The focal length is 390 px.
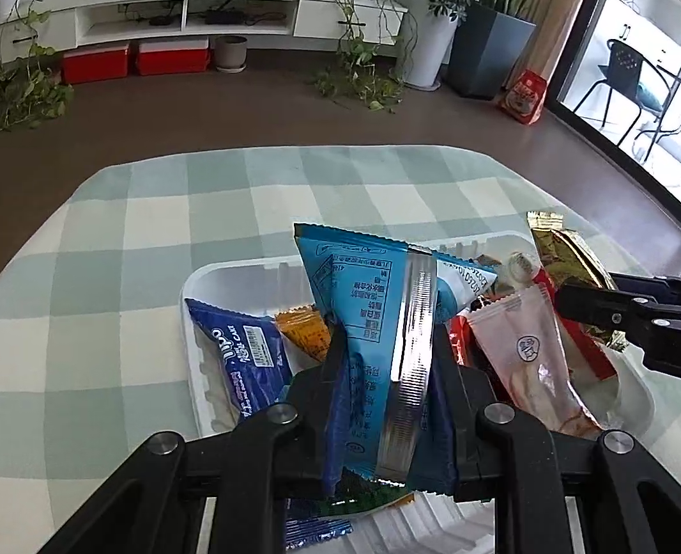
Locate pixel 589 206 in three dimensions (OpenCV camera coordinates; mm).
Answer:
(1090, -293, 1467)

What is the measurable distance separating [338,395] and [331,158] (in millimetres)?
324

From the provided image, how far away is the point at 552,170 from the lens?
160.3 cm

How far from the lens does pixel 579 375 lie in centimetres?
22.2

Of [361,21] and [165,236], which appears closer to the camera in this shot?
[165,236]

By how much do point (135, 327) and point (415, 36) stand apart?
1.949 metres

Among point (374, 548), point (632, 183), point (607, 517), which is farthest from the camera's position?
point (632, 183)

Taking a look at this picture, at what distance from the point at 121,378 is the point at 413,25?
1981mm

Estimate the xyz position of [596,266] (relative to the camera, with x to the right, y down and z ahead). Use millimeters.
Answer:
(131, -3, 173)

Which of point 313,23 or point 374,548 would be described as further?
point 313,23

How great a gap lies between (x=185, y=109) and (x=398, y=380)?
153.2 cm

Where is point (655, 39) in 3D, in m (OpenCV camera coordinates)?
(2.433, -1.824, 1.917)

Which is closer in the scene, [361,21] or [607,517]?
[607,517]

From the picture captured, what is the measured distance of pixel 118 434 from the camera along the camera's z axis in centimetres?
18.1

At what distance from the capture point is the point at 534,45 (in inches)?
73.83

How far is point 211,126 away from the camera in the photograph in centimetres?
129.1

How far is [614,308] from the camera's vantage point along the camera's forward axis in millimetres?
147

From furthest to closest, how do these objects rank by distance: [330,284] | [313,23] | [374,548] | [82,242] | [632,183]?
1. [632,183]
2. [313,23]
3. [82,242]
4. [374,548]
5. [330,284]

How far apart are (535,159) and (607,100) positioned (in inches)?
46.10

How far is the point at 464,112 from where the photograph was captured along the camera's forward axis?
180.8 cm

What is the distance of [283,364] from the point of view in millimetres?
205

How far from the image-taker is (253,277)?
240 millimetres

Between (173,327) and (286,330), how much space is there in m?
0.076
